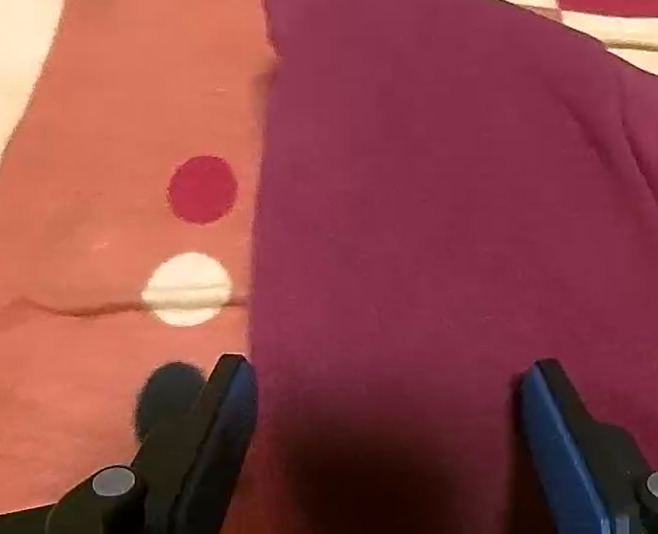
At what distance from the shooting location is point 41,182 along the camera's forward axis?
21.3 cm

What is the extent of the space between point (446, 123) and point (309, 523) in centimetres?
10.5

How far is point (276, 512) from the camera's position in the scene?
0.11 metres

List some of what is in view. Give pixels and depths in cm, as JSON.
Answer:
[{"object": "patterned blanket", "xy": [11, 141], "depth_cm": 22.1}]

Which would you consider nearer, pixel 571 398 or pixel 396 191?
pixel 571 398

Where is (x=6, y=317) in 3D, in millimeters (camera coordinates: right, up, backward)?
(-113, -19, -183)

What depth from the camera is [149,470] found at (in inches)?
3.33

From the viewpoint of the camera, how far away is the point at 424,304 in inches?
5.10

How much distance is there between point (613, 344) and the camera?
129 mm

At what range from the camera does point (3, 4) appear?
25.5cm

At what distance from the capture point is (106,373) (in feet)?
0.59

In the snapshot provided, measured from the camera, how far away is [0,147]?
0.22 meters

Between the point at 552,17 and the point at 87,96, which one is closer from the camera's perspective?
the point at 87,96

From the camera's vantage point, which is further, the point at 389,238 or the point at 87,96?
the point at 87,96

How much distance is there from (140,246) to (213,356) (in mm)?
51

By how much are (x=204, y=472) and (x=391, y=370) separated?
0.05 m

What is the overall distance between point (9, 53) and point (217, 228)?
0.15 metres

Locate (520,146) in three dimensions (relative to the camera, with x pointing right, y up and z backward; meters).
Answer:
(0.052, 0.033, -0.152)
